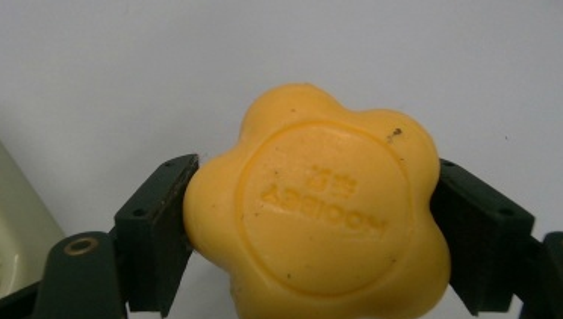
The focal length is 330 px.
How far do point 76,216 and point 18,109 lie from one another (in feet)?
0.226

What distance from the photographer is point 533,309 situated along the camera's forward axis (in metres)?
0.065

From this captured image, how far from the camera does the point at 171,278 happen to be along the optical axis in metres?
0.075

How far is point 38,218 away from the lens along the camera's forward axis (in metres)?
0.135

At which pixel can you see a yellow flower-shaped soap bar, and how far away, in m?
(318, 218), 0.067 m

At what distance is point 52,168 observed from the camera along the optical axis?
15.4 cm

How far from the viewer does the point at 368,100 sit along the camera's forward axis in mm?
176

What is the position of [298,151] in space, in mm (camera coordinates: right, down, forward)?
(4, -2, 69)

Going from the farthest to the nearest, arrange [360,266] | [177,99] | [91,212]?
[177,99], [91,212], [360,266]

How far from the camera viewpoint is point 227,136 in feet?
0.540

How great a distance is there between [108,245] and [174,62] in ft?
0.447

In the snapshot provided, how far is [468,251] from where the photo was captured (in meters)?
0.075

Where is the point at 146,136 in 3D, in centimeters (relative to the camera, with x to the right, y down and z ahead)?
(-6.8, -1.1, 16.2)

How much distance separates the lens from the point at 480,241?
0.071 m

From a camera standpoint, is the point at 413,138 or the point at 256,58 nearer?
the point at 413,138

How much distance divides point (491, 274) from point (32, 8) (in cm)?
24.9

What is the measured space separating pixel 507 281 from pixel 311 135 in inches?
2.02

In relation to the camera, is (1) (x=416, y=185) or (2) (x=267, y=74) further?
(2) (x=267, y=74)
